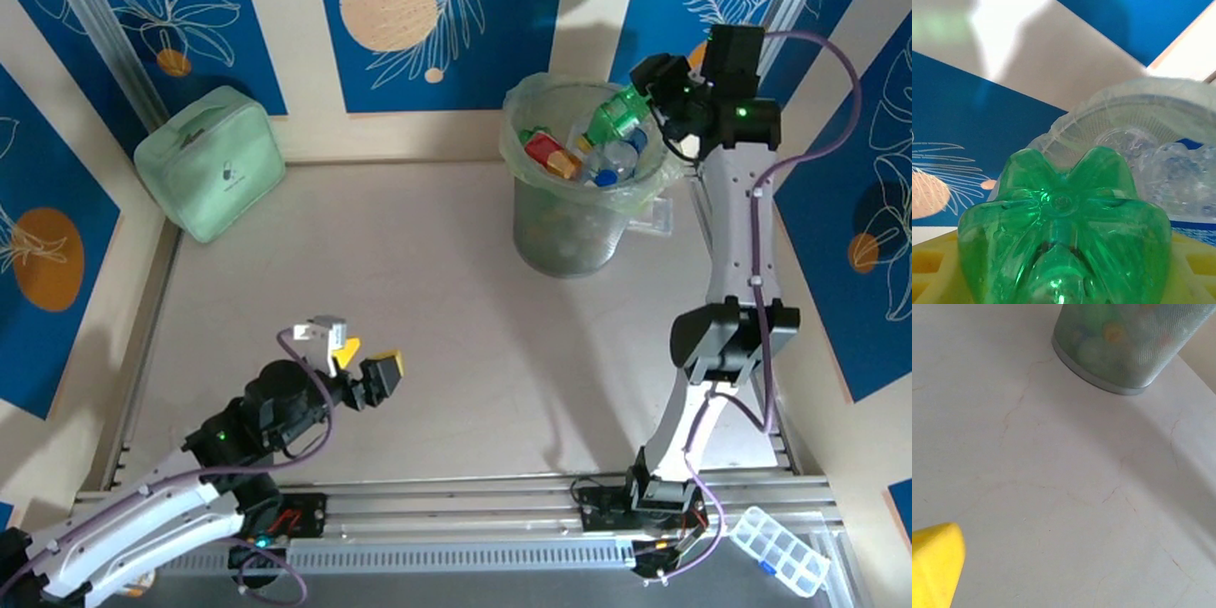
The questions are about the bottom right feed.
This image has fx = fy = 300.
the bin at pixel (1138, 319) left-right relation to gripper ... right
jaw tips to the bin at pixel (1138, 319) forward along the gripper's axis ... 374 mm
